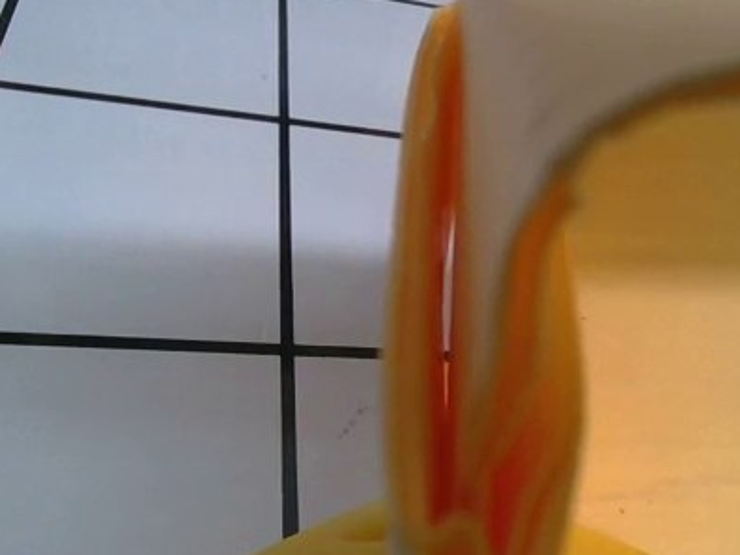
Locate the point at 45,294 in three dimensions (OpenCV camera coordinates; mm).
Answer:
(-87, 4, 208)

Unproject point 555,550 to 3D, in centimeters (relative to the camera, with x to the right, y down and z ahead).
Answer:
(1.9, 2.8, 7.5)

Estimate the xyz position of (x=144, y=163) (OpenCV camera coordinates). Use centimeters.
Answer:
(-7.3, -3.7, 24.7)

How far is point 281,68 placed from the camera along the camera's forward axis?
0.29 metres

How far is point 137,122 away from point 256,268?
0.07 metres

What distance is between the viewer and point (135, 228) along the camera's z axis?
229mm

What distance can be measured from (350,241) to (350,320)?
32 millimetres

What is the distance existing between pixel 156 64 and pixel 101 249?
0.09 m

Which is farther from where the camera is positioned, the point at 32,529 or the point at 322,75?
the point at 322,75

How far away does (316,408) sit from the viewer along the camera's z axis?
204 millimetres

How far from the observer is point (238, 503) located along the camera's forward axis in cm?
18.3

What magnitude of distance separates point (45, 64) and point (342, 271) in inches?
5.13

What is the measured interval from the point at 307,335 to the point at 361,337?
1.6 cm

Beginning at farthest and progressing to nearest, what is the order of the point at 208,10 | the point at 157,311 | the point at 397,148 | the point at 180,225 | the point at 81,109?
1. the point at 208,10
2. the point at 397,148
3. the point at 81,109
4. the point at 180,225
5. the point at 157,311

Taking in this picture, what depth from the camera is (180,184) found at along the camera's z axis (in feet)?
0.80

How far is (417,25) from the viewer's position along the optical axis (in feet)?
1.11

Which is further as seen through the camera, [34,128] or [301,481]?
[34,128]

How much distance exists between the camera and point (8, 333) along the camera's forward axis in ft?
0.65

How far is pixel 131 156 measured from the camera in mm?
247

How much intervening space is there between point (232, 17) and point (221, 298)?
0.14 m

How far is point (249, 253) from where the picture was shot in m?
0.23

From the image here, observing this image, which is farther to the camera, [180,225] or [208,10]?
[208,10]

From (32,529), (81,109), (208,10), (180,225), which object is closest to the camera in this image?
(32,529)
